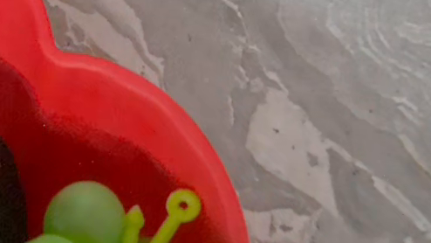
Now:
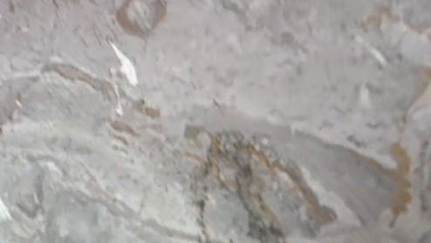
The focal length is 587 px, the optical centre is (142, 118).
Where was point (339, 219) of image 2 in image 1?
out of view
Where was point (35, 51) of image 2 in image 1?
out of view
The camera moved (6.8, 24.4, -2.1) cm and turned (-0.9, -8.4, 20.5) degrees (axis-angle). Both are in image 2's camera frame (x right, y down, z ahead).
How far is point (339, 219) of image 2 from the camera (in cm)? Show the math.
Same point in image 1: out of view, so can't triangulate
Depth: about 13.2 cm
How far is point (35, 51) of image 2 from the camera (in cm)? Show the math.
Same point in image 1: out of view, so can't triangulate
Depth: about 17.3 cm
